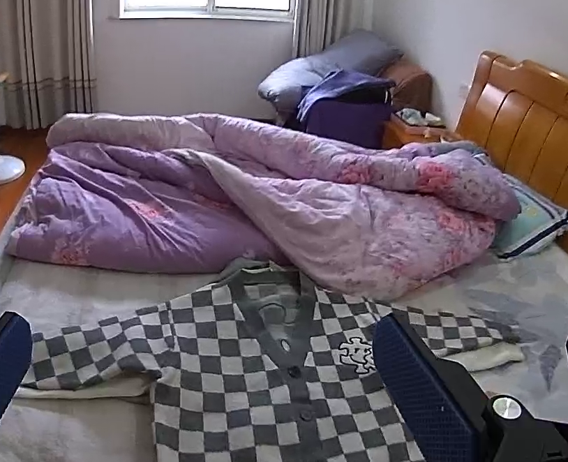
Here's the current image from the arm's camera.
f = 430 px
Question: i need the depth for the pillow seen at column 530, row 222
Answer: 1.43 m

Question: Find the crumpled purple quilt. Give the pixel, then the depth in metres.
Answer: column 258, row 201, 1.20 m

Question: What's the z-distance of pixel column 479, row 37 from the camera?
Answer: 2.03 m

